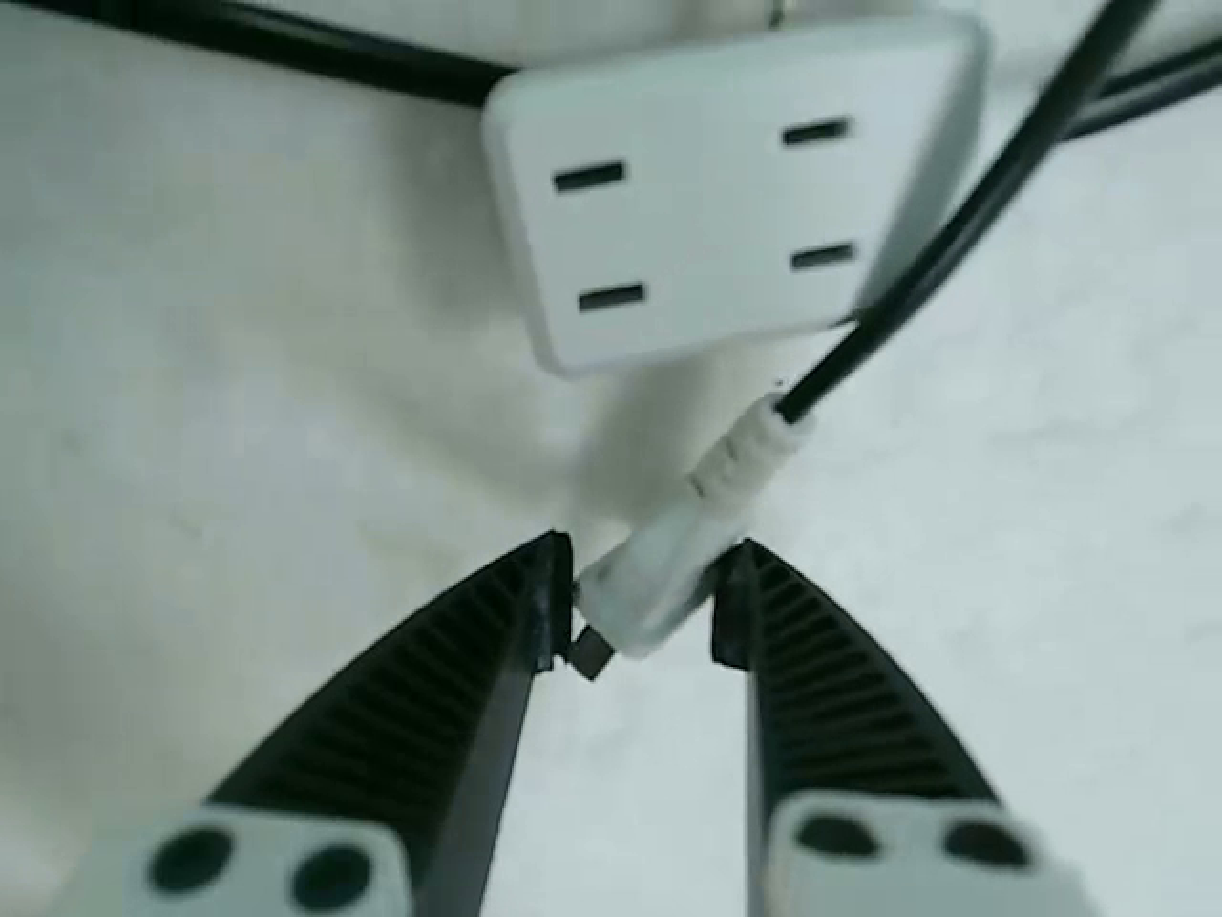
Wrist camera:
[request] For my lab report, what is the width of the outlet block? A rough figure will do. Spell it out.
[reply] three centimetres
[request] For this photo, is the white plug or the outlet block closer to the camera?
[reply] the outlet block
[request] what length is the outlet block
A rough figure will do. Spell it out.
[reply] five centimetres
[request] How far off is the white plug seen at (673,551) from the outlet block seen at (736,182)? A rough figure will do. Spell it out.
[reply] five centimetres
